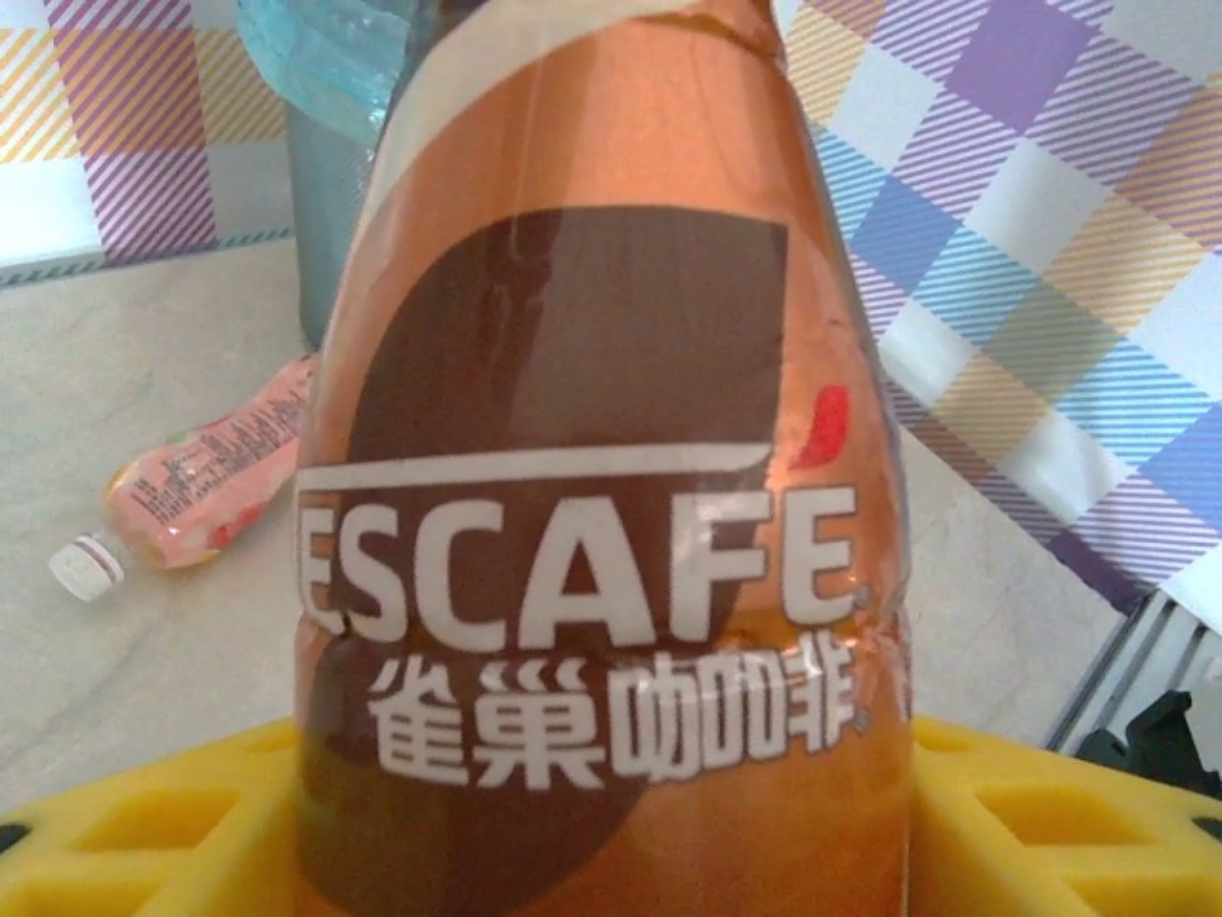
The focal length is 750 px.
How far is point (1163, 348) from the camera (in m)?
0.63
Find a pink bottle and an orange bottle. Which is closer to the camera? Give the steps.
Pink bottle: at (197, 488), depth ≈ 41.2 cm
Orange bottle: at (604, 539), depth ≈ 5.4 cm
Depths: 5.4 < 41.2
Closer: orange bottle
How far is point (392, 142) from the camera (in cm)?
6.6
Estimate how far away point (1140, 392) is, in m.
0.65
